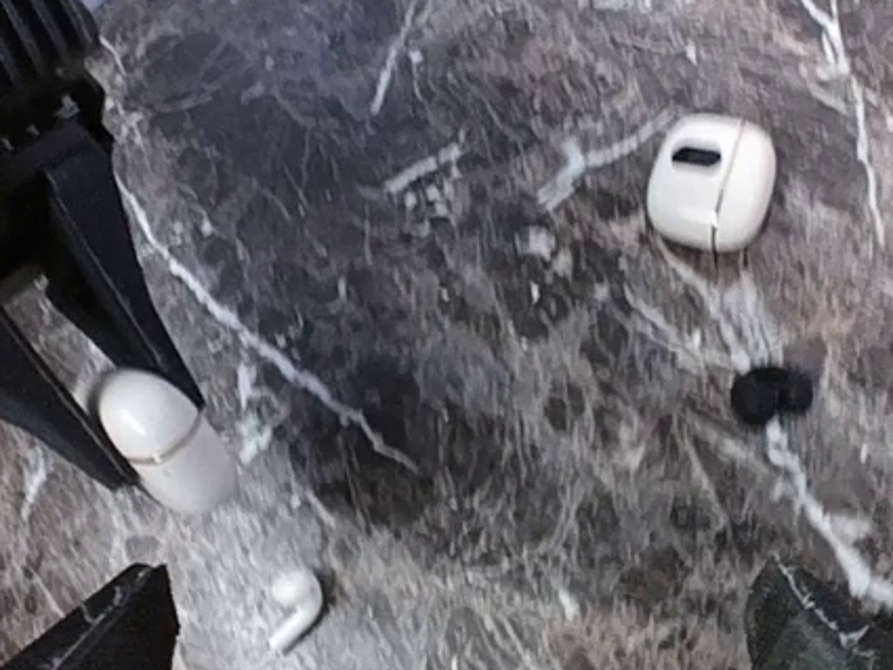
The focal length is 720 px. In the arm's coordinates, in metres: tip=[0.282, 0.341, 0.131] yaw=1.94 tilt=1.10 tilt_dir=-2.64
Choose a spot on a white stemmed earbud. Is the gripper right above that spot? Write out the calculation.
White stemmed earbud: pixel (299, 593)
Where the gripper would land: (573, 661)
Offset right in the image: about -0.086 m
Offset up in the image: about 0.024 m
Image right, in the arm's axes = (cos(yaw), sin(yaw)) = (cos(1.94), sin(1.94)) = (-0.361, 0.933)
Image up, in the arm's axes = (-sin(yaw), cos(yaw)) = (-0.933, -0.361)
Move = offset right * image right + offset up * image up = -0.086 * (-0.361, 0.933) + 0.024 * (-0.933, -0.361) = (0.009, -0.089) m
Target = tip + move = (0.282, 0.341) + (0.009, -0.089) = (0.291, 0.252) m
Distance to move = sqrt(0.009^2 + (-0.089)^2) = 0.089 m
Lined up (within 0.02 m)? 0.089 >= 0.02, so no
